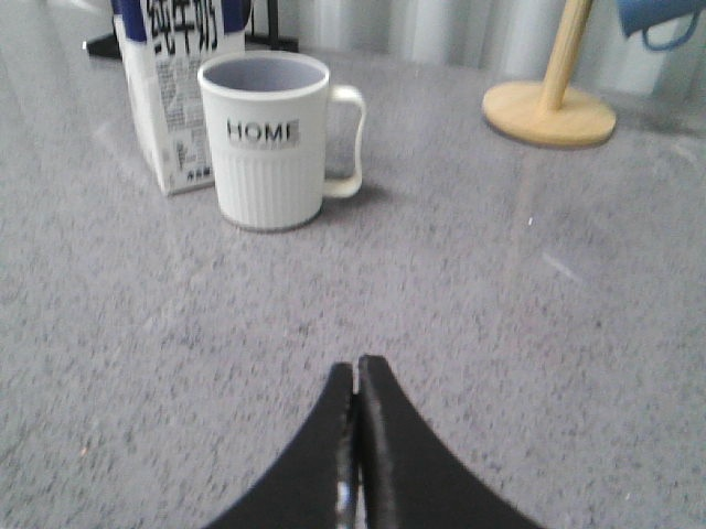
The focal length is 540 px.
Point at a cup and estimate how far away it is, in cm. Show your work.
Pixel: (270, 144)
Endpoints: (274, 51), (302, 223)
Apparent span = √((302 − 274)² + (223 − 51)²) = 174 px
Actual span ≈ 11.2 cm
Distance = focal length × actual span ÷ apparent span = 540 × 11.2 ÷ 174 = 34.8 cm
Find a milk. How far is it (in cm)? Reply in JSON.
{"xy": [178, 93], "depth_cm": 35.8}
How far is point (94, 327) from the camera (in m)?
0.289
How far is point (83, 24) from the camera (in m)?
0.803
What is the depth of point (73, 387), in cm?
25.6
